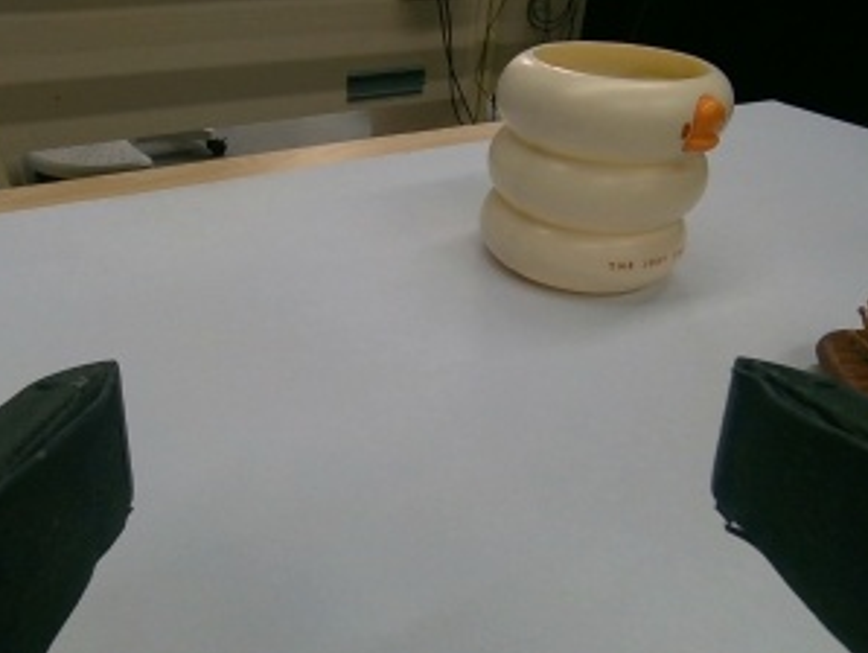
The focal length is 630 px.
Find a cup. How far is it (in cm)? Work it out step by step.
Pixel: (598, 164)
Edges: (489, 153), (706, 182)
Size in the image = √((706 − 489)² + (182 − 153)²) = 219 px
True size ≈ 9.8 cm
Distance from the camera = focal length × true size ÷ size in the image = 630 × 9.8 ÷ 219 = 28.2 cm
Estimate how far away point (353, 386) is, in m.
0.253
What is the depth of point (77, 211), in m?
0.382
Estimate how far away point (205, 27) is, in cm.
131.5
